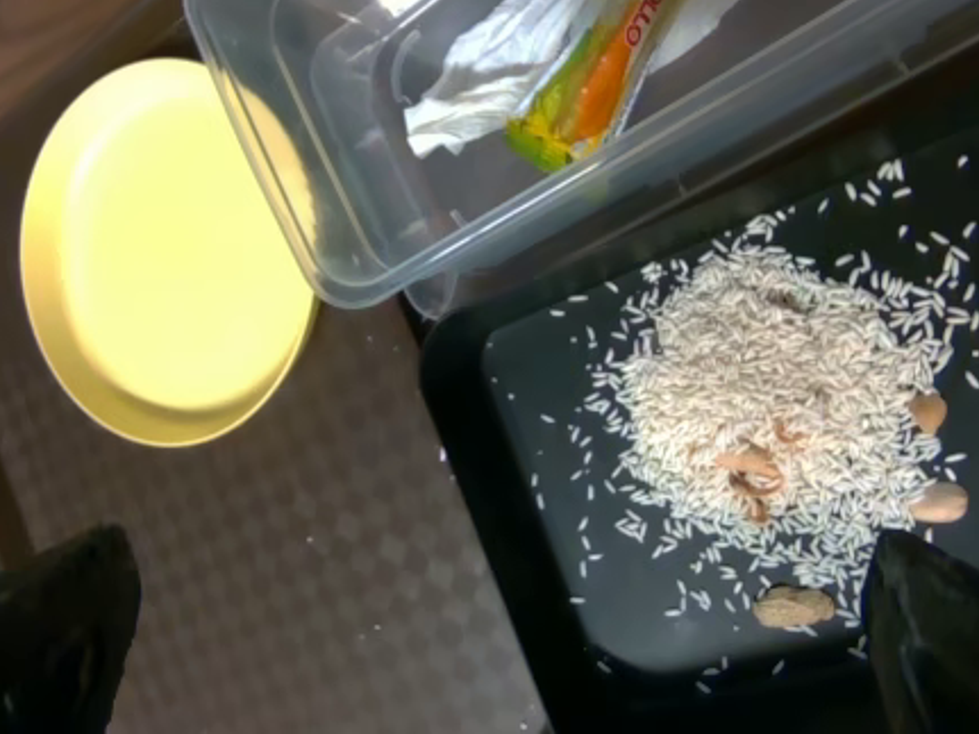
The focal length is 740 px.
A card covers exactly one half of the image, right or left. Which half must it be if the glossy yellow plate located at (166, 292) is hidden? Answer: left
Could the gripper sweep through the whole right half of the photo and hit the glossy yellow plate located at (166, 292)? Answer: no
